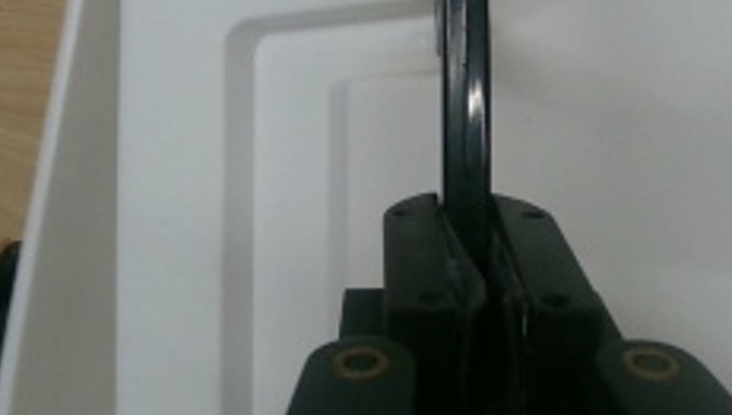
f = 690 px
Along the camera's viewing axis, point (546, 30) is six inches out.
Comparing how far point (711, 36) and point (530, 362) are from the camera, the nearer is point (530, 362).
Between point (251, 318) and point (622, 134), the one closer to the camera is point (622, 134).
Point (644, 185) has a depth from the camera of six inches.
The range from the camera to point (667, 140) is six inches.
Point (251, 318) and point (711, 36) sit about five inches from each other.
